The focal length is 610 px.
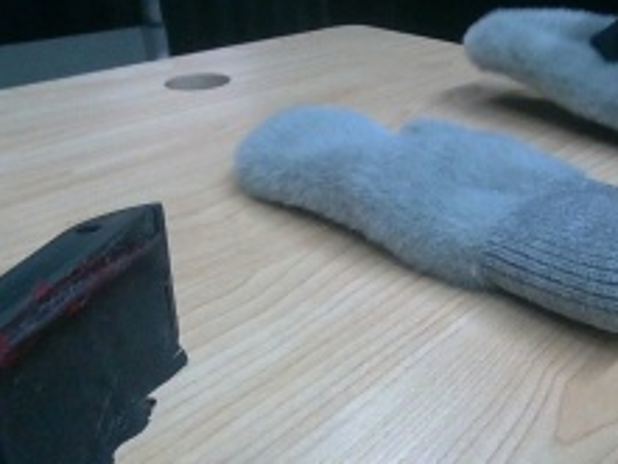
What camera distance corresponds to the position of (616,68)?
0.327 m

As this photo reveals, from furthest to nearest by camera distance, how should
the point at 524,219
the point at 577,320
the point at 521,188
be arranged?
the point at 521,188
the point at 524,219
the point at 577,320

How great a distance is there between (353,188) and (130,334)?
179 millimetres

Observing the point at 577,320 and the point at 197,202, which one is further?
the point at 197,202

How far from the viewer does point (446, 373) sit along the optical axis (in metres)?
0.190

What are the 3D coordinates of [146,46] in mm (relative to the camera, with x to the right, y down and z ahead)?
(-291, -343, 1166)

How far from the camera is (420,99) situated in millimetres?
435

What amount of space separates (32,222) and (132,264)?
0.785ft

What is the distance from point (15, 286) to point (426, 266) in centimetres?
18.3

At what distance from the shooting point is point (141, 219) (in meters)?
0.086

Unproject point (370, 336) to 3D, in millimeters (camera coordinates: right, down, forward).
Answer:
(22, 36, 208)

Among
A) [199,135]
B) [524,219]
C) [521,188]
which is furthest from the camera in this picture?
[199,135]

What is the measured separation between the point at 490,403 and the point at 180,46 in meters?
1.171

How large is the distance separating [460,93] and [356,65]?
115mm

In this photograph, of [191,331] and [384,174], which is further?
[384,174]

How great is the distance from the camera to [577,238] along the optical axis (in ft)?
0.636

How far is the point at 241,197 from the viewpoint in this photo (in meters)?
0.311

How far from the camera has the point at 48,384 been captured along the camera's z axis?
0.068 m

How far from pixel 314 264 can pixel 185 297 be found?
51 millimetres

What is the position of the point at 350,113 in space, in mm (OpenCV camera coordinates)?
(23, -63, 322)

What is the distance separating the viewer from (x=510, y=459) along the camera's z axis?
15.8cm

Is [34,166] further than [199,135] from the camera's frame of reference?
No

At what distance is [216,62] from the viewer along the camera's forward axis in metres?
0.551
